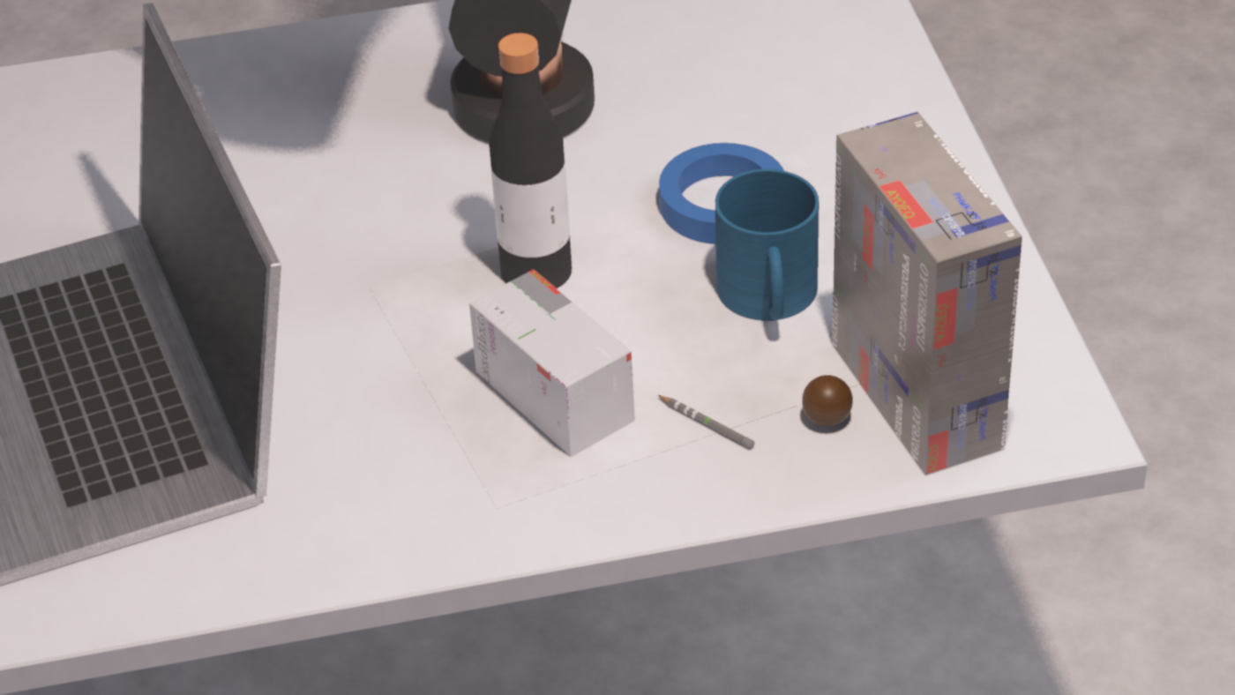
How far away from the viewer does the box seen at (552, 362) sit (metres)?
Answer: Maybe 1.96 m.
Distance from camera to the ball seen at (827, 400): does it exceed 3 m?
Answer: Nope
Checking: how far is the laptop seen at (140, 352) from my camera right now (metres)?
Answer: Maybe 2.08 m.
